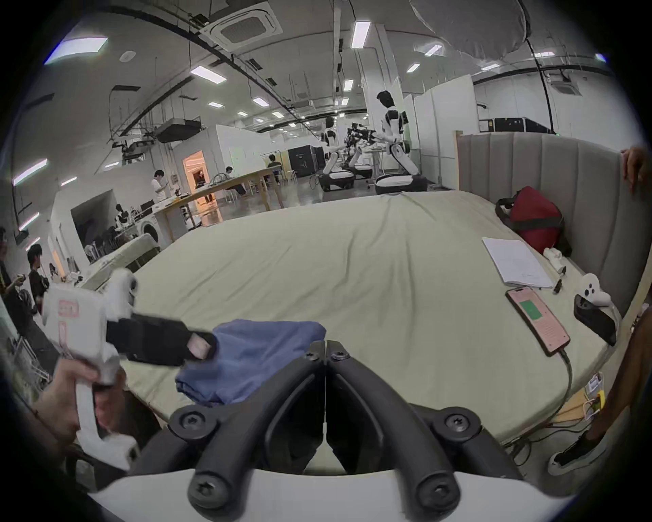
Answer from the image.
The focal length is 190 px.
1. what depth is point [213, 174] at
601.4 centimeters
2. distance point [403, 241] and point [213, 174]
778.5 centimeters
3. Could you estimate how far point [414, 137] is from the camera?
320.0 centimeters
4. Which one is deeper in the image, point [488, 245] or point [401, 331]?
point [488, 245]
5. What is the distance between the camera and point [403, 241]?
52.1 centimeters
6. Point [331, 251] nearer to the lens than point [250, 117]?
yes
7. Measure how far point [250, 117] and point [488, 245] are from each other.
913.8 centimeters
